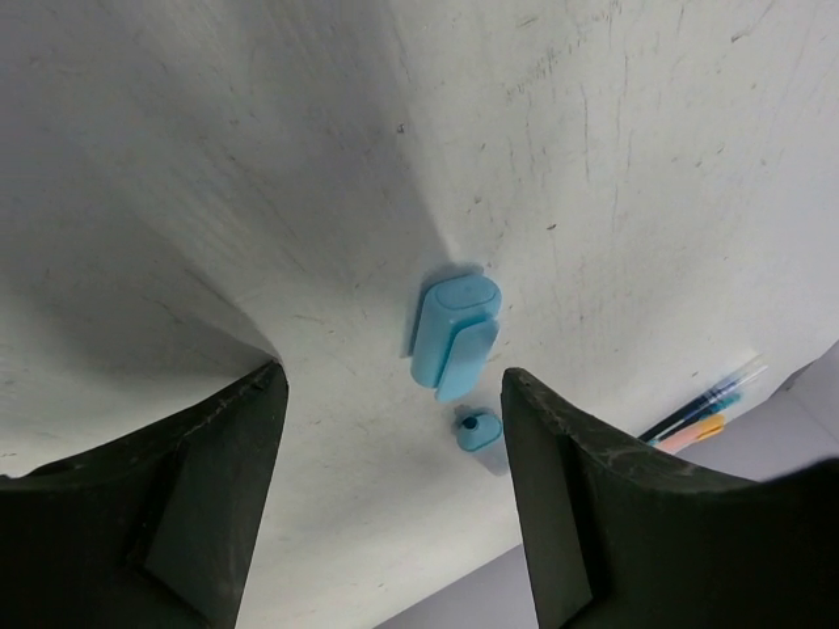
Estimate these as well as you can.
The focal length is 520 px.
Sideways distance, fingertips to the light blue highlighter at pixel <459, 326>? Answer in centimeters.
right 1.9 centimeters
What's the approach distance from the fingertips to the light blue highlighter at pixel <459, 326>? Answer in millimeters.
8 millimeters
